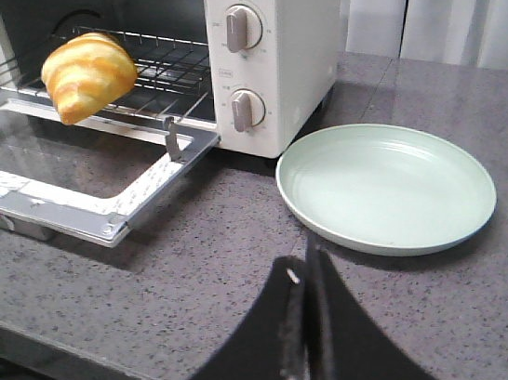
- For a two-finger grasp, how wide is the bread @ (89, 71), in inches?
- 3.1 inches
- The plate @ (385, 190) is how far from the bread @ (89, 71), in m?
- 0.291 metres
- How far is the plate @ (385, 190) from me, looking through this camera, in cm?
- 44.1 centimetres
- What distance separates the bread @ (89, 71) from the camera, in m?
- 0.406 metres
